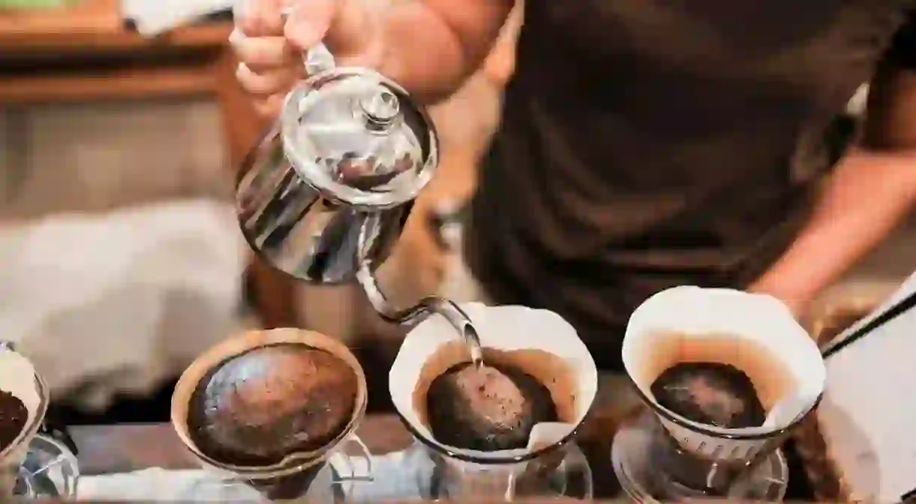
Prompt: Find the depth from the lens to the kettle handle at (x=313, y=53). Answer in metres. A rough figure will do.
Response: About 0.82 m.

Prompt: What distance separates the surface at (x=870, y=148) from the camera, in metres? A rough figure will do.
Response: 1.04 m.

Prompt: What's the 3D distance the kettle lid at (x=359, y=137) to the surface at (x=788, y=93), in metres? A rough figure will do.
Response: My estimate is 0.34 m.

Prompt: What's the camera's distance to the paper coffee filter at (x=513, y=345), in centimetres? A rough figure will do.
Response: It's about 79 cm away.

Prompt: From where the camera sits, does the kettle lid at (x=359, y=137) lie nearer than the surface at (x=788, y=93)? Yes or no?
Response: Yes.

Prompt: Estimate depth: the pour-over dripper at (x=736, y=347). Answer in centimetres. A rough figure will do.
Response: Around 80 cm.

